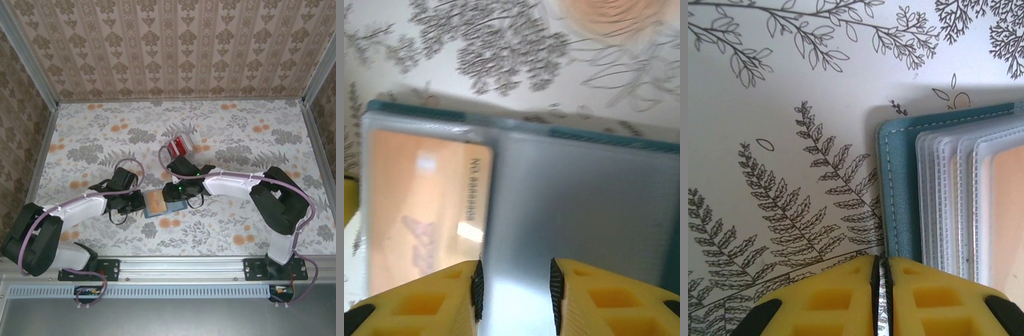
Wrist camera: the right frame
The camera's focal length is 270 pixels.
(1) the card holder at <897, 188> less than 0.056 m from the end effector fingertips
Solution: Yes
